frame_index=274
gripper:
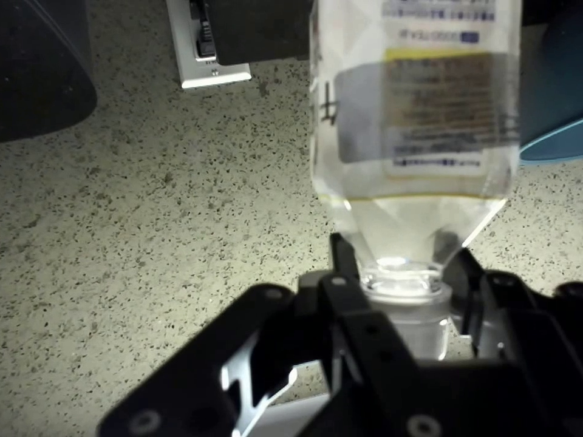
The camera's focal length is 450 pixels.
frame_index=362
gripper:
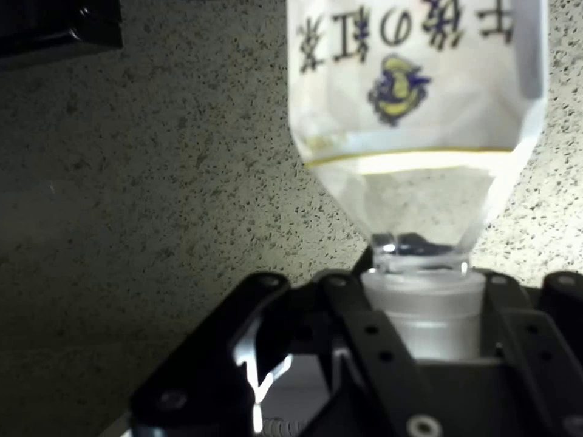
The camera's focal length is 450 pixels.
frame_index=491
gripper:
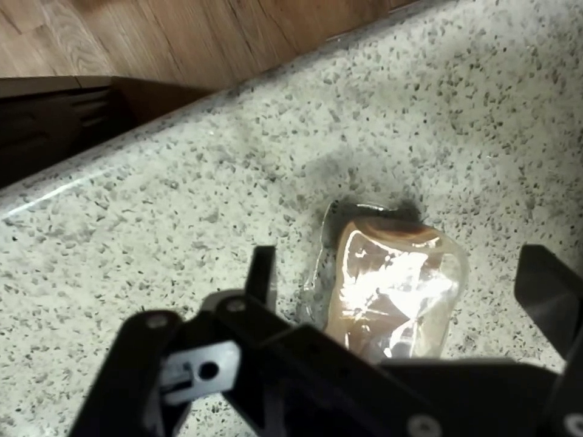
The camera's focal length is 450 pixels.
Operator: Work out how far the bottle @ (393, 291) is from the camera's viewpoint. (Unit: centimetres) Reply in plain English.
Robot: The range from the camera to the bottle @ (393, 291) is 21.6 centimetres.
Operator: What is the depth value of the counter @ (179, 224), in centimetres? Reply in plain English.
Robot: The distance between the lens and the counter @ (179, 224) is 24.2 centimetres.
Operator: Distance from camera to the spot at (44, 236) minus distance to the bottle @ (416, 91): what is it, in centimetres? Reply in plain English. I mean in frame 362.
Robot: The distance from the camera to the spot at (44, 236) exceeds that to the bottle @ (416, 91) by 31.9 centimetres.
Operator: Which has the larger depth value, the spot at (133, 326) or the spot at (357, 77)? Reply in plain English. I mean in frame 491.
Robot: Of the spot at (133, 326) and the spot at (357, 77), the more distant from the viewpoint is the spot at (357, 77).
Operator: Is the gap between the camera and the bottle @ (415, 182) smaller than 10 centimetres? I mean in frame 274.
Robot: no
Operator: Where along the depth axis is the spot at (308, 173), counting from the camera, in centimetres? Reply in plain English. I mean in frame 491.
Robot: The image puts the spot at (308, 173) at a depth of 24.3 centimetres.
